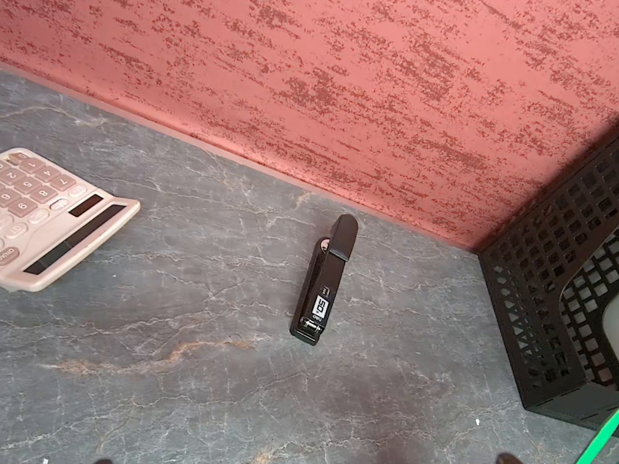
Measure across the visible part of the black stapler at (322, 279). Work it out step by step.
Actual size ≈ 14.9 cm
Edge pixels: (301, 339), (345, 214)
Size in the image = √((345 - 301)² + (339 - 214)²) = 133 px
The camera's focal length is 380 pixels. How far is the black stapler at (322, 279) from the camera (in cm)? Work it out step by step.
Depth = focal length × actual size / size in the image = 380 × 14.9 / 133 = 42.6 cm
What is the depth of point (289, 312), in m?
0.41
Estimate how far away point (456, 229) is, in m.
0.65
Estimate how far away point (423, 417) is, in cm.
41.3
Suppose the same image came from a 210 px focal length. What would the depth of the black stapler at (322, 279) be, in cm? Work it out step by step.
Depth = focal length × actual size / size in the image = 210 × 14.9 / 133 = 23.5 cm
